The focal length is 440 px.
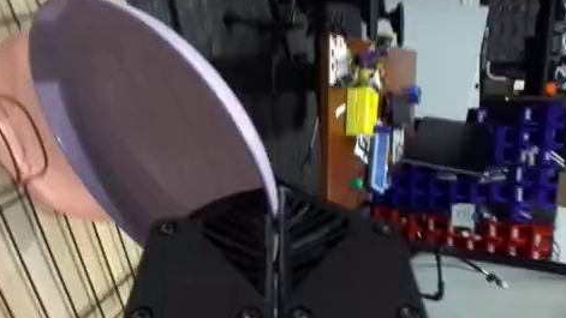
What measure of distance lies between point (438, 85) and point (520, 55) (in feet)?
1.81

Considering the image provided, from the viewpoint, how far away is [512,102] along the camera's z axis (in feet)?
10.93

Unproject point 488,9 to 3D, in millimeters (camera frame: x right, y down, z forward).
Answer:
(1345, -986, 2929)

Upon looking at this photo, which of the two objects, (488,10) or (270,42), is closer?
(270,42)

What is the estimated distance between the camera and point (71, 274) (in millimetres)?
461

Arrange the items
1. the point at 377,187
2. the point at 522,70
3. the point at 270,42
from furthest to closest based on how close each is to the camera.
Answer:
the point at 522,70 > the point at 270,42 > the point at 377,187

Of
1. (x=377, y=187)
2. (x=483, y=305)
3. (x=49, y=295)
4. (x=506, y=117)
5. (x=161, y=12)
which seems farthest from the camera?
(x=506, y=117)

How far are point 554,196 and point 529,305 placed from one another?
133.5cm

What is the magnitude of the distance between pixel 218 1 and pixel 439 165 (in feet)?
4.42

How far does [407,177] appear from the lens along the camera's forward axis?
4.25 meters

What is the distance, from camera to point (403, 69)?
2.31m

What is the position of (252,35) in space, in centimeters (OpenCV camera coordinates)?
(-16.3, -66.6, 236.5)

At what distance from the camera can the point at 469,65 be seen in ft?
10.11

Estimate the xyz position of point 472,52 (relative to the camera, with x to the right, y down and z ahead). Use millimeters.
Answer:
(1293, -730, 3044)

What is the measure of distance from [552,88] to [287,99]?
178.0cm

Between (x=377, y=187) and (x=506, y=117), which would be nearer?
(x=377, y=187)

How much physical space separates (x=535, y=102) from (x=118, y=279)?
11.426 ft

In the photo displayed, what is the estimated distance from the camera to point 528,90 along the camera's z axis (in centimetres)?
307.5

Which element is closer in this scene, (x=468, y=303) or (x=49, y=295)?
(x=49, y=295)

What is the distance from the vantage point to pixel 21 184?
380 mm

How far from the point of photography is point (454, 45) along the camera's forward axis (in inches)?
120.58

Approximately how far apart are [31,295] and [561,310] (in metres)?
2.94

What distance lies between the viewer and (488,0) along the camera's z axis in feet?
9.61
